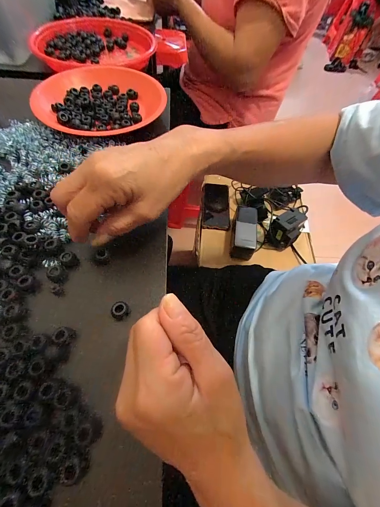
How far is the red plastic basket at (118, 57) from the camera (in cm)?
48.2
